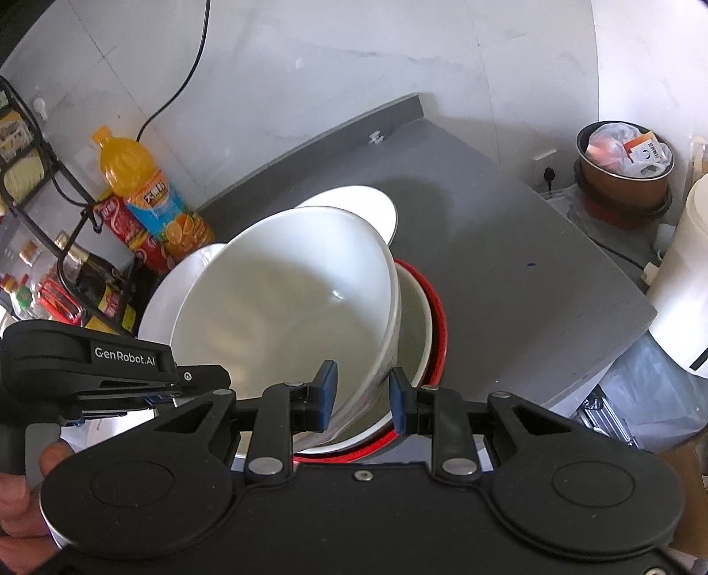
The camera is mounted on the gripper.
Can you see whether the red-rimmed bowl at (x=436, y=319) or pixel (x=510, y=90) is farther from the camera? Pixel (x=510, y=90) is further away.
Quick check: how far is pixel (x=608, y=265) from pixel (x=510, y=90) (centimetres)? It comes to 51.3 centimetres.
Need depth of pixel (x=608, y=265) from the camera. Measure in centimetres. Close to 25.9 centimetres.
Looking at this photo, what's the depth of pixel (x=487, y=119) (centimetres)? It's roughly 60.2 centimetres from the lens.
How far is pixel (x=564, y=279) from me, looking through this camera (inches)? Pixel (x=564, y=279) sits about 10.7 inches away.
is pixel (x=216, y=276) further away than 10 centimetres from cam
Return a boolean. True
